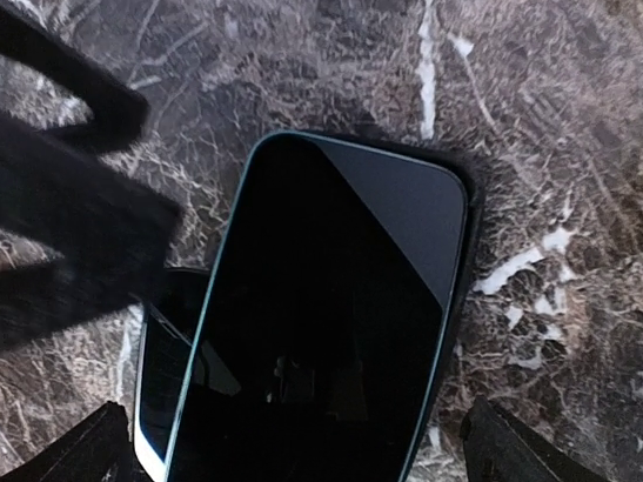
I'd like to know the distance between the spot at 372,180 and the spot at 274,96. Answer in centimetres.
5.8 centimetres

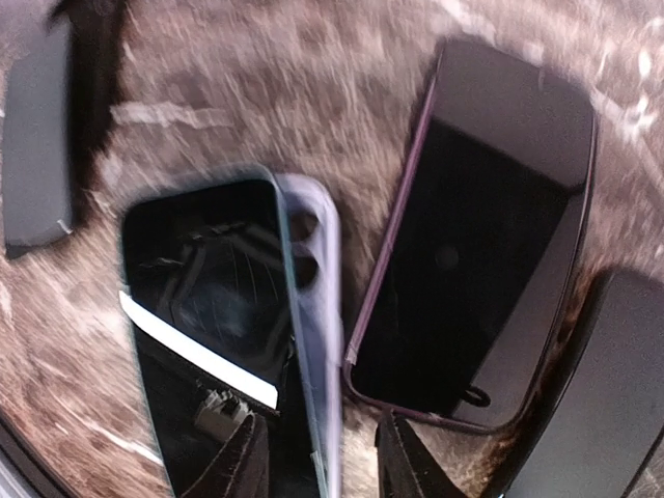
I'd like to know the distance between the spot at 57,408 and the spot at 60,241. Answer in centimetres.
9.9 centimetres

